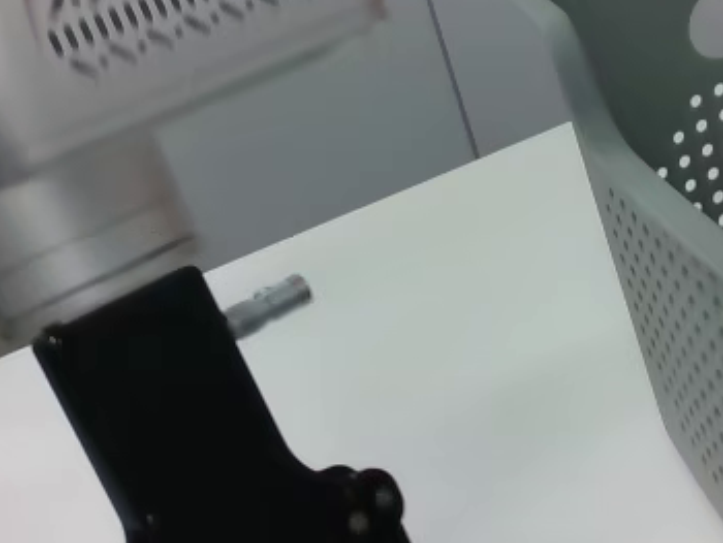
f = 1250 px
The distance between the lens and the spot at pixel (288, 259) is 71.4cm.
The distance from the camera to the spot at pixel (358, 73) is 83.7cm.
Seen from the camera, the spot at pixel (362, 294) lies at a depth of 65.1cm.
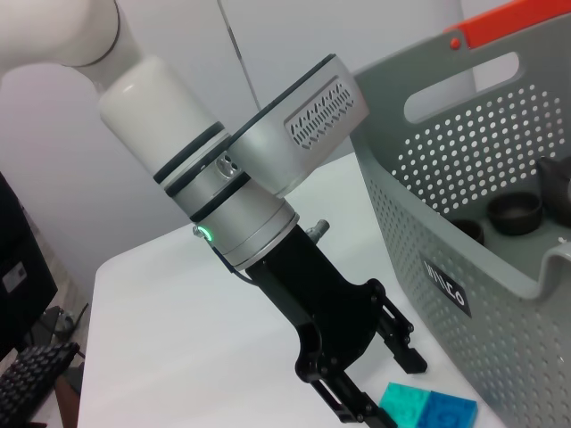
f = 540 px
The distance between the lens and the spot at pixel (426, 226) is 28.4cm.
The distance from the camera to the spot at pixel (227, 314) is 53.6cm.
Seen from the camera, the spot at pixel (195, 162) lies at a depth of 31.1cm.
